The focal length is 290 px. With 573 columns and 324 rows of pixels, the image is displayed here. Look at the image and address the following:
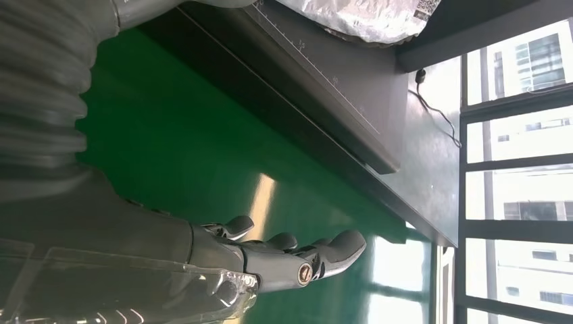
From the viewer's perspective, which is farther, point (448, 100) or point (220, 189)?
point (448, 100)

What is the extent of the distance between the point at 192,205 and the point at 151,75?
0.124m

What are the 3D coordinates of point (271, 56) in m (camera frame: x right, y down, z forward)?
(-0.012, -0.088, 0.234)

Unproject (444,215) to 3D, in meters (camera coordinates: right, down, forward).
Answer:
(0.302, 0.095, 0.550)

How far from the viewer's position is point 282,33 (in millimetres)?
236

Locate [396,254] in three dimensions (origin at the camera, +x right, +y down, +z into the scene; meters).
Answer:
(0.208, 0.166, 0.541)

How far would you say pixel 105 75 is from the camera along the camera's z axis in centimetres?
23.5

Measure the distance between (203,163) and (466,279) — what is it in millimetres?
2806

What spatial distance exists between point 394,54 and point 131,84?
323 millimetres

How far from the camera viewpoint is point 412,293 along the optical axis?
571 millimetres

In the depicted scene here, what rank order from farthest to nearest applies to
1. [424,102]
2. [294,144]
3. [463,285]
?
[463,285], [424,102], [294,144]

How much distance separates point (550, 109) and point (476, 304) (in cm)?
191.6

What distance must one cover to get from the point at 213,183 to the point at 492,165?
3.193m

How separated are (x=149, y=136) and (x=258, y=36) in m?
0.128

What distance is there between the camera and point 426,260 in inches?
24.84

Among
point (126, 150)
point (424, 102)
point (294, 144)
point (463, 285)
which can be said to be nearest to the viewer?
point (126, 150)

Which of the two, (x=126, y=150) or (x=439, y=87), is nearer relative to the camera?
(x=126, y=150)

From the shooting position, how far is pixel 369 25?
289mm

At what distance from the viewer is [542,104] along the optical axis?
2.716m

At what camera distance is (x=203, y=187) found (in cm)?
28.6

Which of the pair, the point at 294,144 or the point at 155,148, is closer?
the point at 155,148

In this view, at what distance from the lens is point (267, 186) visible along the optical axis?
342 millimetres

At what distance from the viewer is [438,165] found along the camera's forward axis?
55.3 centimetres
